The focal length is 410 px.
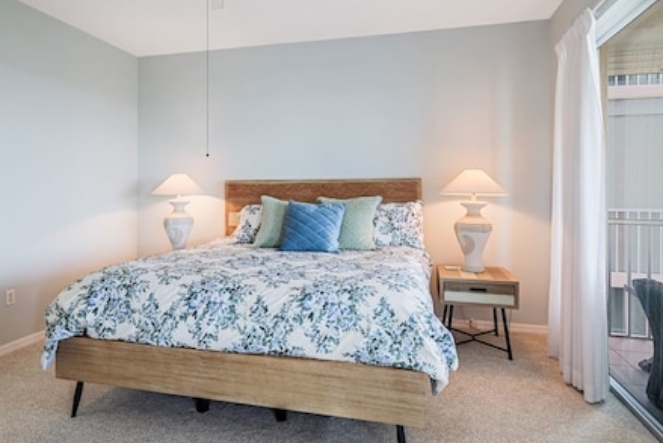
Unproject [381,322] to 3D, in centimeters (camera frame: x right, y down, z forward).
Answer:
(21, 44, 187)

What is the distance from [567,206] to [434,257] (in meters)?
1.26

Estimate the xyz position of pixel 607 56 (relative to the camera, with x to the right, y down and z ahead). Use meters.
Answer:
(1.71, -1.03, 2.63)

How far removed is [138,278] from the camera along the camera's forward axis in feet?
7.01

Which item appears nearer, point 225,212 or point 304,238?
point 304,238

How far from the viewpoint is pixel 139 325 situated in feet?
6.73

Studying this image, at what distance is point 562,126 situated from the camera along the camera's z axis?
2923 mm

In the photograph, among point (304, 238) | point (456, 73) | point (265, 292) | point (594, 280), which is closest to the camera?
point (265, 292)

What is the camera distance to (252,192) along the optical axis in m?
4.07

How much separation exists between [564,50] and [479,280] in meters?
1.67

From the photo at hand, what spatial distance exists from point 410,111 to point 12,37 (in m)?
3.26

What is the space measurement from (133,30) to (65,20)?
0.54m

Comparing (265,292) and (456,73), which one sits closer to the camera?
(265,292)

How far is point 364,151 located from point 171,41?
2.18m

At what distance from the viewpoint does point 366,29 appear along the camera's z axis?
3.64 meters

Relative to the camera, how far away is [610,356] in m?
2.77

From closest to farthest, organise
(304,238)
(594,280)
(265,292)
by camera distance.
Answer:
1. (265,292)
2. (594,280)
3. (304,238)

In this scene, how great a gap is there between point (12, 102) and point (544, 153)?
425 cm

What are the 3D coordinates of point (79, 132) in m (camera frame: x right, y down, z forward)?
(-2.28, -0.81, 3.56)

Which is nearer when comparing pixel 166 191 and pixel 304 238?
pixel 304 238

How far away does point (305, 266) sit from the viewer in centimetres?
244

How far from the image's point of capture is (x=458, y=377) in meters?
2.80

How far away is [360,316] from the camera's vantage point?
189 cm
